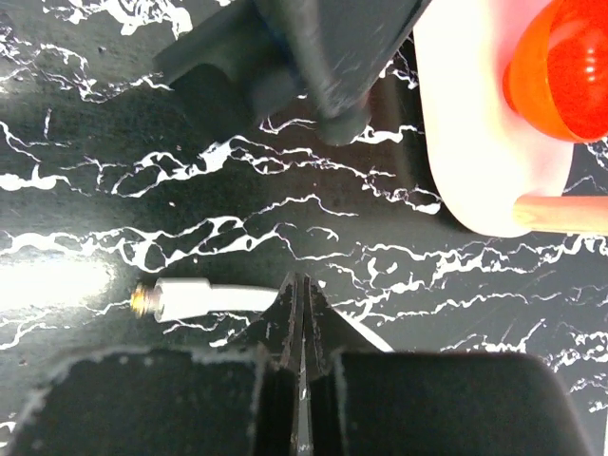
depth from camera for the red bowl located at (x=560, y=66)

The camera is 29.6 cm from the red bowl located at (x=560, y=66).

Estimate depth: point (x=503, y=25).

30.7 cm from the camera.

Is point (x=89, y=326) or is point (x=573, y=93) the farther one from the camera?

Point (x=573, y=93) is more distant.

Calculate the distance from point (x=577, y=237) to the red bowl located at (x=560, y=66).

Looks like 22.3 cm.

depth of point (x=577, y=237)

Somewhere near 43.1 cm.

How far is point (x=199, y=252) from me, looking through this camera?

Roughly 24.5 cm from the viewpoint.

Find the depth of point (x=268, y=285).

The camera is 26.8 cm from point (x=268, y=285).

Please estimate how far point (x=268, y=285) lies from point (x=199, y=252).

The distance is about 5.5 cm.

